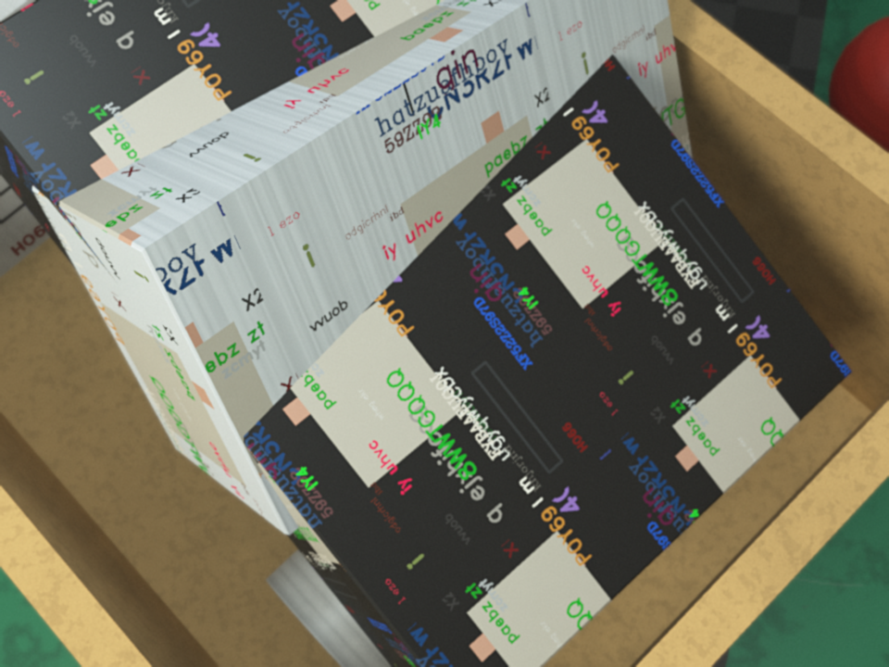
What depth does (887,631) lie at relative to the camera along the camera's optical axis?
0.411 m

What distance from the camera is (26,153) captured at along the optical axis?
11.18 inches

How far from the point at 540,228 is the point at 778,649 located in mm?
190

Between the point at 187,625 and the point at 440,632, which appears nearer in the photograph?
the point at 440,632

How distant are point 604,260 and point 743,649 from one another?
16.9cm

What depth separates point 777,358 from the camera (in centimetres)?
33.2

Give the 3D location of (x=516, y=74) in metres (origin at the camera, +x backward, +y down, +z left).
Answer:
(-0.310, -0.068, -0.019)

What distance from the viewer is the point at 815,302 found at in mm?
410

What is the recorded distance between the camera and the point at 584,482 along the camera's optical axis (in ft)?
1.020

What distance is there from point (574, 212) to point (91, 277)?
0.425 ft

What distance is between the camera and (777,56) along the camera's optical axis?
0.495m

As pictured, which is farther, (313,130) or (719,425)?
(719,425)

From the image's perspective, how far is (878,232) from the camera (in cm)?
35.1

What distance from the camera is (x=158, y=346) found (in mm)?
292

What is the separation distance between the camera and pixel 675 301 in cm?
32.6

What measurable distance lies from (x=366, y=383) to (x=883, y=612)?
0.740ft

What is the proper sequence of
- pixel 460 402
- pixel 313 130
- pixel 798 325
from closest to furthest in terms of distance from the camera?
pixel 313 130 → pixel 460 402 → pixel 798 325

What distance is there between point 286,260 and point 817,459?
0.238 meters

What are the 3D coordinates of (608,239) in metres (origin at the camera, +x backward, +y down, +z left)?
(-0.323, -0.026, -0.045)

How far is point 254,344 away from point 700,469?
0.416 feet

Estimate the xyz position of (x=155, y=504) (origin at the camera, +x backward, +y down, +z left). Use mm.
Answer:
(-435, 63, 107)

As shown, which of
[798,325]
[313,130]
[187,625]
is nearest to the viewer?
[313,130]

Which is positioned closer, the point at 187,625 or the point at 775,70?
the point at 775,70
